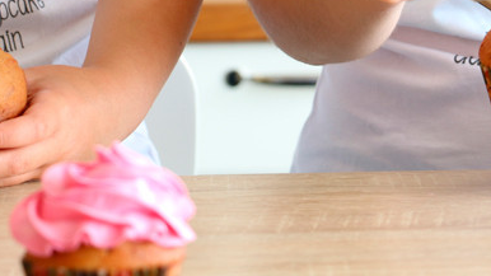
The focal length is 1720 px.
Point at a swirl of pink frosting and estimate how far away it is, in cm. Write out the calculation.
Location: (104, 205)
Endpoints: (10, 216), (188, 197)
Span in pixels = sqrt((188 - 10)**2 + (216 - 197)**2) = 179 px
True span ~ 7.7 cm
Depth = focal length * true span / span in pixels = 1720 * 7.7 / 179 = 74.0 cm
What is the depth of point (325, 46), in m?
1.00
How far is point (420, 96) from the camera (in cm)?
107.9
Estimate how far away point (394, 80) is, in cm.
108.8
